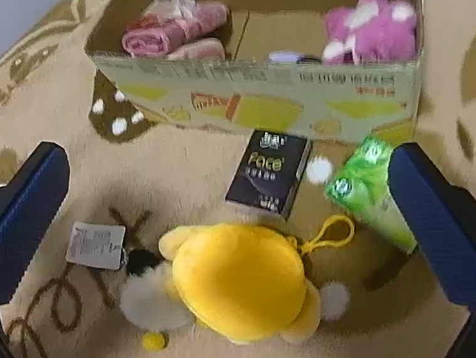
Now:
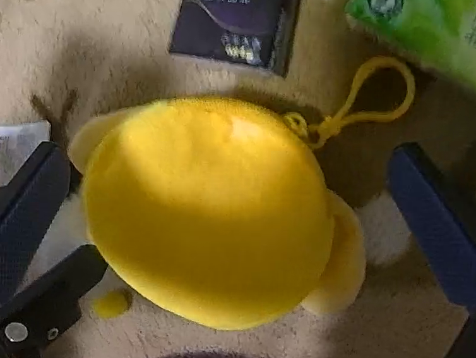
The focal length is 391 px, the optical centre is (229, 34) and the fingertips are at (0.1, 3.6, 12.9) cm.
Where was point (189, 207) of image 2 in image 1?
[234, 273]
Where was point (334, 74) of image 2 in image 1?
[313, 221]
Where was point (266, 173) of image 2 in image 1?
[275, 261]
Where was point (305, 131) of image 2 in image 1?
[296, 245]
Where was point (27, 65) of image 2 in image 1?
[109, 188]
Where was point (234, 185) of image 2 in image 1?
[258, 265]
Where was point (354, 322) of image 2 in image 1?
[312, 352]
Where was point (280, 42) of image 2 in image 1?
[288, 201]
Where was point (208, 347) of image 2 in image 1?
out of view
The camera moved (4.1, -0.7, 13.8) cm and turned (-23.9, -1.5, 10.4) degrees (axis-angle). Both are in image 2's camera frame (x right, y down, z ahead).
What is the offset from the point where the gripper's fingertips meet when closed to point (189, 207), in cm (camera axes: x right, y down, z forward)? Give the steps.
Same point in image 1: (234, 273)
Lens distortion: too large to triangulate
Depth by eye ≈ 11.3 cm
Right of the camera ≈ -1.2 cm
Down from the camera ≈ 5.4 cm
Offset = (right, down, depth) - fingertips = (-1.2, 5.4, 11.3) - (0.1, 3.6, 12.9) = (-1.3, 1.8, -1.6) cm
Is that point where the fingertips would close? maybe
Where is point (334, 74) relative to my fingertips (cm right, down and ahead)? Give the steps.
Same point in image 1: (313, 221)
Lens distortion: too large to triangulate
Depth by eye ≈ 14.6 cm
Right of the camera ≈ 4.1 cm
Down from the camera ≈ 1.5 cm
Offset = (right, down, depth) - fingertips = (4.1, 1.5, 14.6) - (0.1, 3.6, 12.9) = (4.0, -2.1, 1.7) cm
Is that point where the fingertips would close? no
